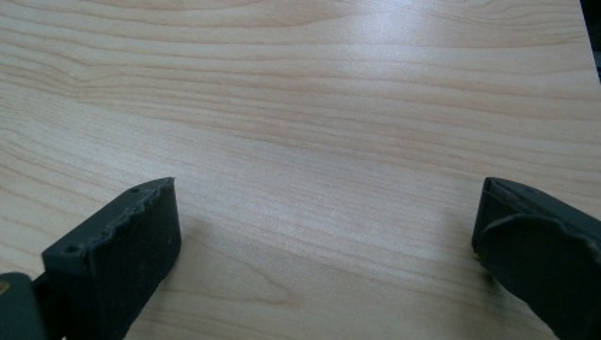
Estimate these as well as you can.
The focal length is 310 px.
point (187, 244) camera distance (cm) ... 9.8
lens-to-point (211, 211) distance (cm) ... 10.2
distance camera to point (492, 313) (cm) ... 8.9
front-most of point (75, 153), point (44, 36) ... point (75, 153)
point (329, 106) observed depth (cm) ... 12.2
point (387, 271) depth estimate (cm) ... 9.4
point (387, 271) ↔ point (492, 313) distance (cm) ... 3.1
